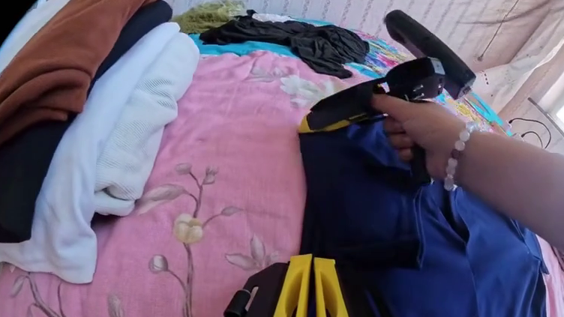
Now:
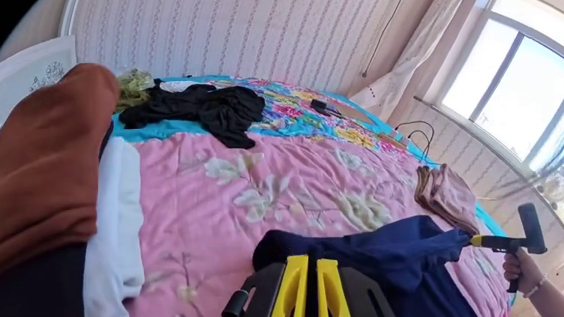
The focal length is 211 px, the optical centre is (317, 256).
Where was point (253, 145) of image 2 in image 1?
[348, 75]
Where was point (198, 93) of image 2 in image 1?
[294, 26]
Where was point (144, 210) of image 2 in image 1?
[183, 111]
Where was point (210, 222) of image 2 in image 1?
[263, 138]
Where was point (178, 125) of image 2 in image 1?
[264, 46]
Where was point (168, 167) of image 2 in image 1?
[235, 74]
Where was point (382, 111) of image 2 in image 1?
[494, 102]
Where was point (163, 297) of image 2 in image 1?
[154, 225]
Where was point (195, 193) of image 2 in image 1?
[257, 104]
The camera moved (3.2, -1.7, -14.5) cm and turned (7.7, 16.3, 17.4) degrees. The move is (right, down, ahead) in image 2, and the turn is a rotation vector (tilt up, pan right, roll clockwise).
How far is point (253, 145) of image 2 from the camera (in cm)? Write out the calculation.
In image 1: (348, 75)
Lens distortion: too large to triangulate
Depth ≈ 56.9 cm
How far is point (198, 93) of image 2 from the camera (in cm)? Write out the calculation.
In image 1: (294, 26)
Lens distortion: too large to triangulate
Depth ≈ 72.7 cm
